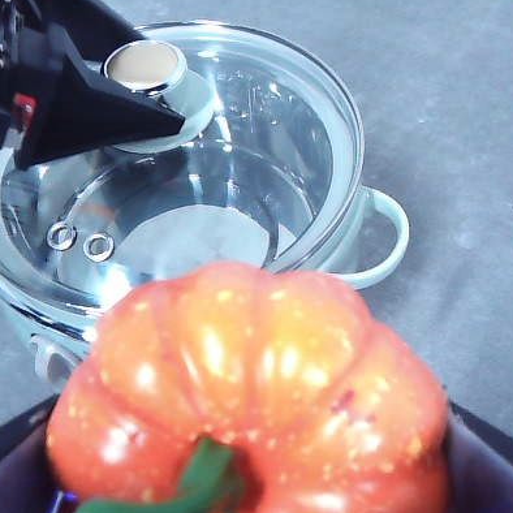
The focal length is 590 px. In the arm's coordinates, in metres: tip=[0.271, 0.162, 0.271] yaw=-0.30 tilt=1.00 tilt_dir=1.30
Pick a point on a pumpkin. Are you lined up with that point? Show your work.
Pumpkin: pixel (254, 429)
Going straight down, the gripper lands at: (249, 411)
Gap right in the picture ≈ 0.002 m
Gap up in the picture ≈ -0.019 m
Picture right, in the arm's axes = (cos(yaw), sin(yaw)) = (cos(-0.30), sin(-0.30)) = (0.955, -0.296)
Picture up, in the arm's axes = (-sin(yaw), cos(yaw)) = (0.296, 0.955)
Move = gap right × picture right + gap up × picture up = 0.002 × (0.955, -0.296) + (-0.019) × (0.296, 0.955) = (-0.004, -0.019) m
Goal = tip + move = (0.271, 0.162) + (-0.004, -0.019) = (0.267, 0.143) m
Length of the move = √((-0.004)² + (-0.019)²) = 0.019 m
Lined up (within 0.02 m)? 0.019 < 0.02, so yes
